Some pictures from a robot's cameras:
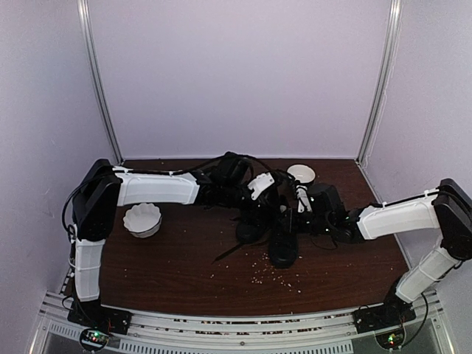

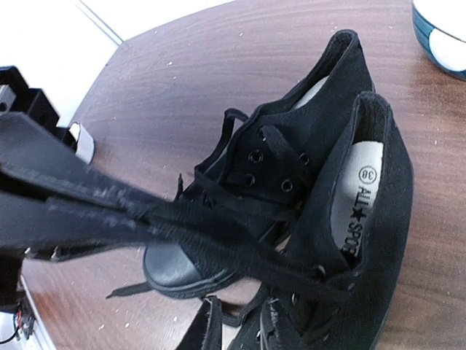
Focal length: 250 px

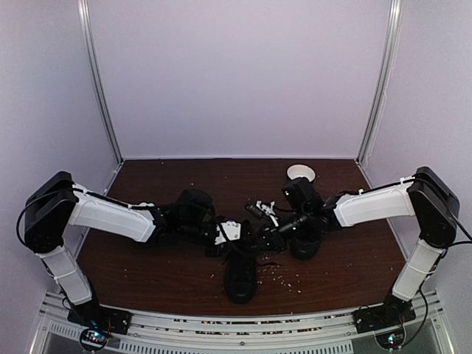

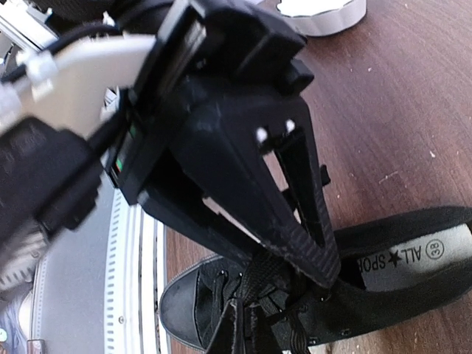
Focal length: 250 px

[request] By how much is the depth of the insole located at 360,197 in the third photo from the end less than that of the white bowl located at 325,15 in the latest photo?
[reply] 10.3 centimeters
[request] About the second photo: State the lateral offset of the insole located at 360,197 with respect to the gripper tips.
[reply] right by 8.1 centimeters
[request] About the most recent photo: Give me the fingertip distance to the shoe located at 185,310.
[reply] roughly 9.8 centimeters
